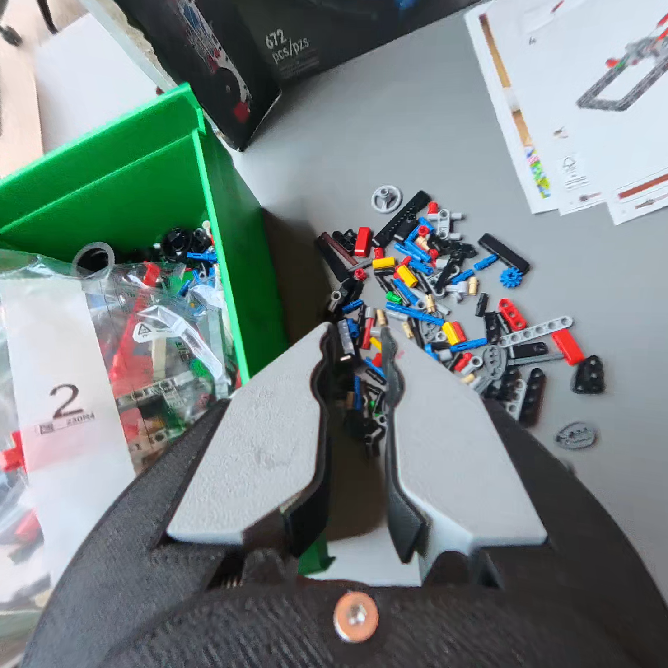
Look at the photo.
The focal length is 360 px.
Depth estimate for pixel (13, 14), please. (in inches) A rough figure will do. Roughly 76 in from the viewpoint.
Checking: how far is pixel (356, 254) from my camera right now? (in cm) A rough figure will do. Pixel (356, 254) sits about 29 cm away.
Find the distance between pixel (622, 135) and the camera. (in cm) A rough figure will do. 24 cm.
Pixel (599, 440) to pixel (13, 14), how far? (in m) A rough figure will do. They're about 2.83 m apart.
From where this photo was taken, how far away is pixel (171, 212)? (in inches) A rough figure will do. Around 13 in.
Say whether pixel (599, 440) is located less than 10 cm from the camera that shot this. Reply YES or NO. NO
